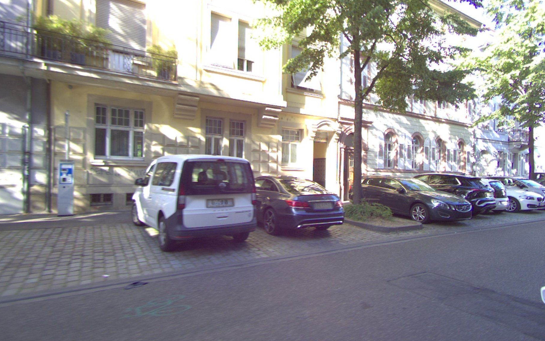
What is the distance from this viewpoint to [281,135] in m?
14.6

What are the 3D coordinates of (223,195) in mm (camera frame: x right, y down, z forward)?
(-936, 449, 5581)

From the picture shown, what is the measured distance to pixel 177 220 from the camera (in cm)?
510

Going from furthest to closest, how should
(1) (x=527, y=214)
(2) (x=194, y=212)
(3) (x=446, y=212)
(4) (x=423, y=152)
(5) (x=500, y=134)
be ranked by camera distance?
(5) (x=500, y=134), (4) (x=423, y=152), (1) (x=527, y=214), (3) (x=446, y=212), (2) (x=194, y=212)

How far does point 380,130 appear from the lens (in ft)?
57.3

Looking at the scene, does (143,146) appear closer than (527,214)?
Yes

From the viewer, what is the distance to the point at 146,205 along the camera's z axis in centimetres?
644

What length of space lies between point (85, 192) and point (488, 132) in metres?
28.4

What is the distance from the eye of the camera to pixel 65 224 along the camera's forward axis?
7752 mm

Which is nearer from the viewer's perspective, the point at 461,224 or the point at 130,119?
the point at 461,224

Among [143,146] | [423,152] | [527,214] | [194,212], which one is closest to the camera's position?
[194,212]

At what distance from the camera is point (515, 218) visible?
11067mm

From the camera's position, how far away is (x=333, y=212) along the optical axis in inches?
273

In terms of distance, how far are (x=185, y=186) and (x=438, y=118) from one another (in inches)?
809

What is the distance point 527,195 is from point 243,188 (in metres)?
14.0

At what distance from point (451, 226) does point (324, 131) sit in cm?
822

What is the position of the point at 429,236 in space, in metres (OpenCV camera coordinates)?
(4.00, 1.61, 7.48)

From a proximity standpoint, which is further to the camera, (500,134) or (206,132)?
(500,134)

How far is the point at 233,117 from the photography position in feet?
41.8

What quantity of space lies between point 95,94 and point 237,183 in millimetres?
7573

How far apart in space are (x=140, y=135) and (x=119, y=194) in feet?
7.75

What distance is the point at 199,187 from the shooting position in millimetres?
5303

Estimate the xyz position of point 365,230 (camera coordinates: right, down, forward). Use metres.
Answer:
(2.51, 1.56, 7.94)
